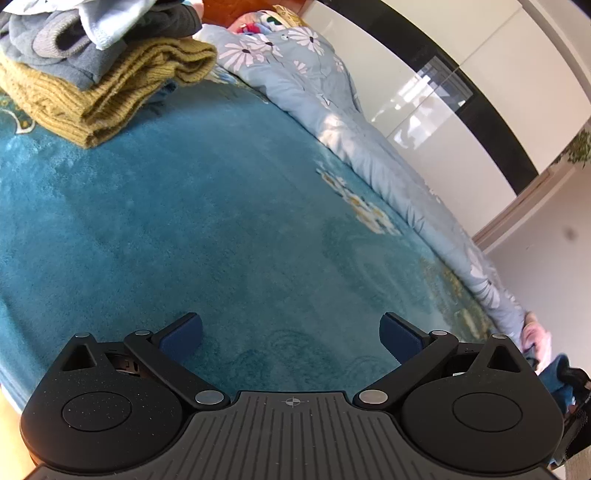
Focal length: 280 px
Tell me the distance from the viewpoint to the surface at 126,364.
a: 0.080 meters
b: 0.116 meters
a
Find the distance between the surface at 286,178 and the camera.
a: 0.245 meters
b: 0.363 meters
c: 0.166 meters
b
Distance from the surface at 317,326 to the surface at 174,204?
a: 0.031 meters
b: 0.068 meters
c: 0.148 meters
c
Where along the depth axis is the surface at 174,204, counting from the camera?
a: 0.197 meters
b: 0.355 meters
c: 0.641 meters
a
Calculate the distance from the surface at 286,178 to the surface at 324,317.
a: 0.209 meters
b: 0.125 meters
a
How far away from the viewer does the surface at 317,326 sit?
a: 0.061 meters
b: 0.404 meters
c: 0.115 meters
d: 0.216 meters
d
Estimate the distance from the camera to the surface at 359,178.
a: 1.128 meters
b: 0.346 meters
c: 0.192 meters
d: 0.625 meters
d
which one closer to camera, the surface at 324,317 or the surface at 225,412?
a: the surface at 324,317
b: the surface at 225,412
b
